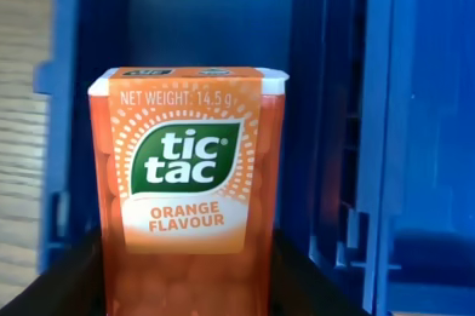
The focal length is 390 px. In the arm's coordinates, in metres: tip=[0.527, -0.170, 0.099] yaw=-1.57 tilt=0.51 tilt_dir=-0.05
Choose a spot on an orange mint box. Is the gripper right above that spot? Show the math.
Orange mint box: pixel (188, 189)
Where the gripper would land: (181, 250)
Error right in the image ≈ 0.001 m
Error up in the image ≈ 0.018 m
Image right, in the arm's axes = (cos(yaw), sin(yaw)) = (cos(-1.57), sin(-1.57)) = (0.001, -1.000)
Image up, in the arm's axes = (-sin(yaw), cos(yaw)) = (1.000, 0.001)
Move = error right · image right + error up · image up = 0.001 · (0.001, -1.000) + 0.018 · (1.000, 0.001) = (0.018, -0.001) m
Target = tip + move = (0.527, -0.170) + (0.018, -0.001) = (0.545, -0.171) m
Distance to move = √(0.018² + (-0.001)²) = 0.018 m
Lined up (within 0.02 m)? 0.018 < 0.02, so yes
